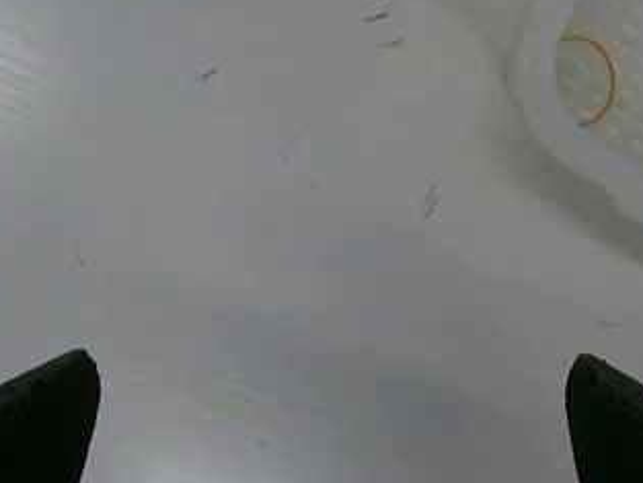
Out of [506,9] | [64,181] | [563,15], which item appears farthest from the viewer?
[506,9]

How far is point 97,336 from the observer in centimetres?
35.8

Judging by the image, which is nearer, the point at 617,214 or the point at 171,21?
the point at 171,21

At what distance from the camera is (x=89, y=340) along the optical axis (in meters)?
0.357

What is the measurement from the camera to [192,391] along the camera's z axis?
0.369 meters

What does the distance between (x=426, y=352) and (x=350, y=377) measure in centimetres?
3.9

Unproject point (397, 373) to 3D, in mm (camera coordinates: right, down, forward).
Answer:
(37, 64, 389)

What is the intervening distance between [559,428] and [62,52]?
29.9 centimetres

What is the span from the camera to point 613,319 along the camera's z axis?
41.2cm

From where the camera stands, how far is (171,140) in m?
0.355

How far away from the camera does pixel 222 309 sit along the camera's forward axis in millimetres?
368

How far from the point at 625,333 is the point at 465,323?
0.091 m

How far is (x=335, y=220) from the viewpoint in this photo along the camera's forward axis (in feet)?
1.229

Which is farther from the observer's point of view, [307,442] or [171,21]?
[307,442]

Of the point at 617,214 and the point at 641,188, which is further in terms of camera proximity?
the point at 617,214

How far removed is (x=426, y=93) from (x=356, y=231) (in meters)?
0.072

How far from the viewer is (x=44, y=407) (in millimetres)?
125

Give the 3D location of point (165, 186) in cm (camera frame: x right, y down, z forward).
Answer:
(-6.8, -2.4, 35.7)

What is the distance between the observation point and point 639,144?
39.8 cm

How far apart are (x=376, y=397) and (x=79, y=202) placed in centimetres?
16.4

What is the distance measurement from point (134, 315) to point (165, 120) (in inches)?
3.41

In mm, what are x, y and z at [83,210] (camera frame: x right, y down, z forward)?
(-102, -13, 351)

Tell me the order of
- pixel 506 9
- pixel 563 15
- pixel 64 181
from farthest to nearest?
pixel 506 9
pixel 64 181
pixel 563 15
